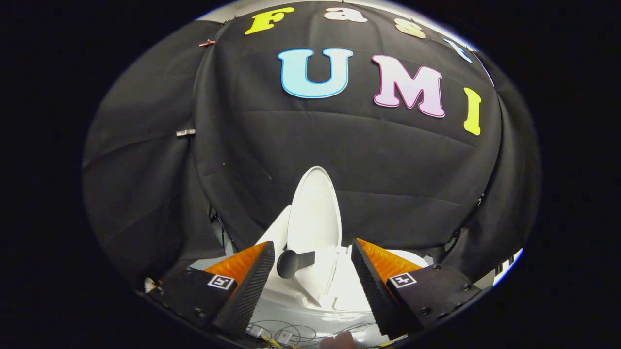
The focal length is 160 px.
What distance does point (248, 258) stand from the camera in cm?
10.6

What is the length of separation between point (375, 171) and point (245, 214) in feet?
3.140

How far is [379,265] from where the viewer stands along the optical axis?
9.1 centimetres

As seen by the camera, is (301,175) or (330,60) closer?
(330,60)

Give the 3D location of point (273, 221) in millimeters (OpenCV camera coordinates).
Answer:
(-284, 349, 1007)

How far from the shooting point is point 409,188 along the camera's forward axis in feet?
2.328

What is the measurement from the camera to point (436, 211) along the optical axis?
72.6 centimetres

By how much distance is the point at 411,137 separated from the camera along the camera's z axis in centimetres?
59.7

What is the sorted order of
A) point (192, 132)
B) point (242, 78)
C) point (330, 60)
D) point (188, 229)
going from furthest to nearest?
point (188, 229), point (192, 132), point (242, 78), point (330, 60)

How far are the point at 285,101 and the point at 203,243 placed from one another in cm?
144.7

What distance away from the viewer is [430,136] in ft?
1.859

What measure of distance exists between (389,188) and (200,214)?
1352mm

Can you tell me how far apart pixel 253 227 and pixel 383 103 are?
1.276 metres

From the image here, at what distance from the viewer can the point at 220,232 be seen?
123.9 centimetres

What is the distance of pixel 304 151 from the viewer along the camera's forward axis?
0.744 metres

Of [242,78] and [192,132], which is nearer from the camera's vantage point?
[242,78]

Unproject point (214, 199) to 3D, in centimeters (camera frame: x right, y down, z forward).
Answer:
(-76.8, 19.8, 100.1)

